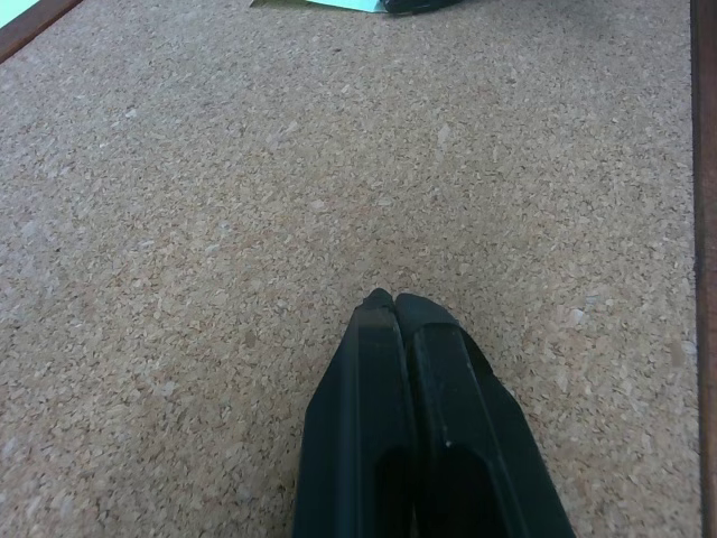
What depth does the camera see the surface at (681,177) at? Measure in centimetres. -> 12.0 cm
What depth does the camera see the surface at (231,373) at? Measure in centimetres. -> 10.0 cm
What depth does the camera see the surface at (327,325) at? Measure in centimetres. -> 10.5 cm
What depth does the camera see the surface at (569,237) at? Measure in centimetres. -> 11.2 cm
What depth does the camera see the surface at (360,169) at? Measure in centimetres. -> 13.0 cm
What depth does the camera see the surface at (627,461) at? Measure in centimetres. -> 8.4 cm
